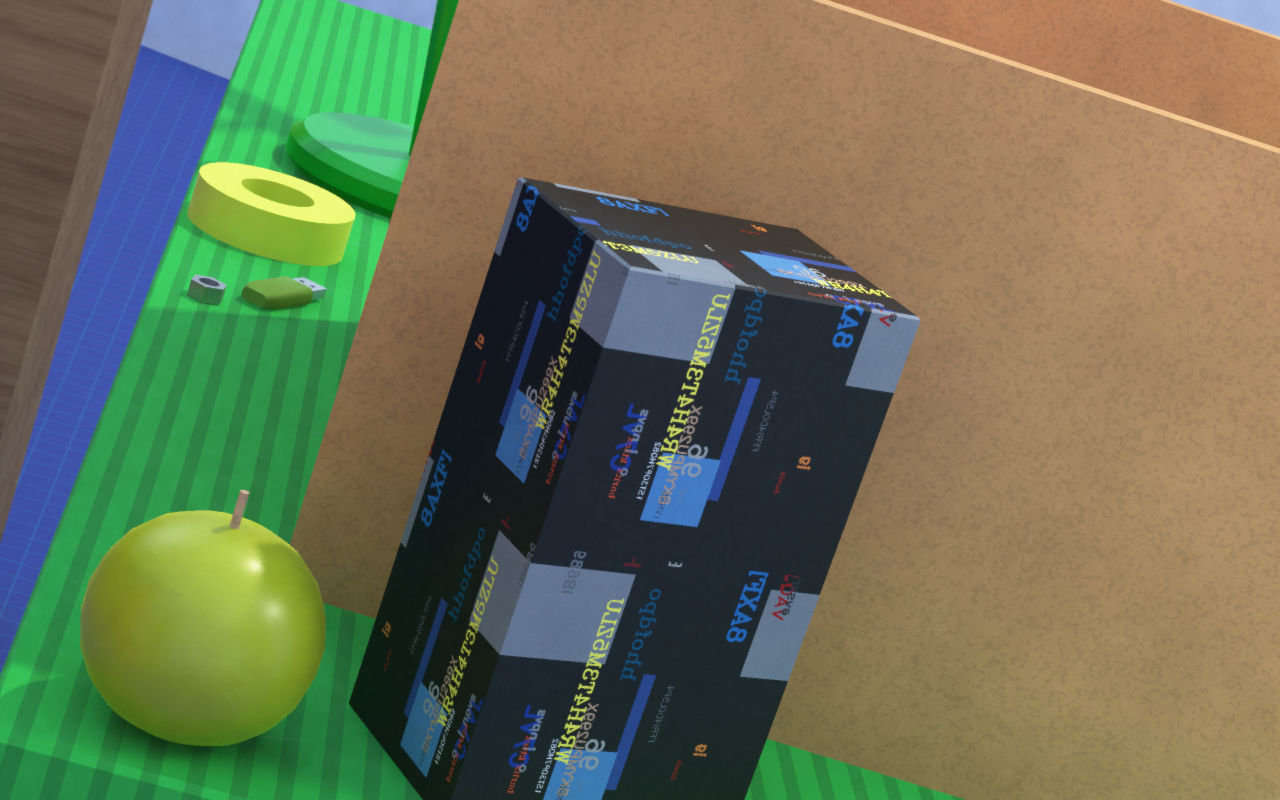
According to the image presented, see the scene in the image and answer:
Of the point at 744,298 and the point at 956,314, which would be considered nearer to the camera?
the point at 744,298

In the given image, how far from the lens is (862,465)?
0.815 meters

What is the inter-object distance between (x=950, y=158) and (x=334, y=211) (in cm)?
45.1

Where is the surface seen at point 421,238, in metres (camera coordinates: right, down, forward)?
(-0.064, -0.047, 0.884)

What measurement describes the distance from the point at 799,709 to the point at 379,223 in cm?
48.8

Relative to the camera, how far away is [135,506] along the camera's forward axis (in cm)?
94.2

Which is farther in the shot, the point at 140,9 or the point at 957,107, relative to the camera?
the point at 140,9

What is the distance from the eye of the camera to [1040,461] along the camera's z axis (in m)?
0.903

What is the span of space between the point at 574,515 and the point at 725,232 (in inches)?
3.81

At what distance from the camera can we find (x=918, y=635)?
0.919 meters

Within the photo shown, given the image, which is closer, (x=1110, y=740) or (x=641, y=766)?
(x=641, y=766)

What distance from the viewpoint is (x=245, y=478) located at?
3.268 ft

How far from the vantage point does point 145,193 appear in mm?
4082

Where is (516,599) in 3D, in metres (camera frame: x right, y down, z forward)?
(-0.032, 0.052, 0.781)

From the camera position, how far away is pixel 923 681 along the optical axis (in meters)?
0.924

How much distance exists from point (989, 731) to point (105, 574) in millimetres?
292

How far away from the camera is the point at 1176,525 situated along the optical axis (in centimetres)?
90.8
